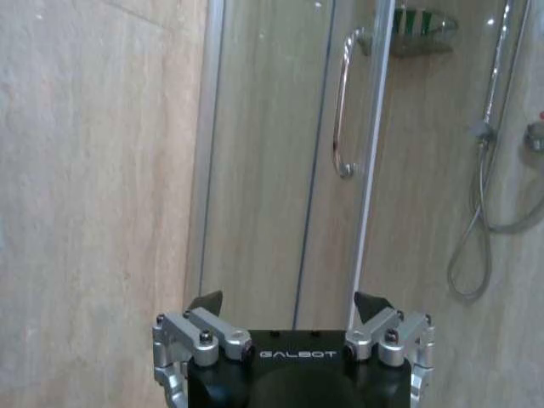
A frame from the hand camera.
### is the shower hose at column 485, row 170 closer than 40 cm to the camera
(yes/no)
no

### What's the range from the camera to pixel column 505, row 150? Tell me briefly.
Its depth is about 82.0 cm.

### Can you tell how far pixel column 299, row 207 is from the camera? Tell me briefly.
Estimated at 45.6 cm.

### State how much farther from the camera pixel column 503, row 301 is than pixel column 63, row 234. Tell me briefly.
Around 22.7 cm, I think.

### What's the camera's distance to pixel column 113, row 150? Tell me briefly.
I'd say 59.9 cm.

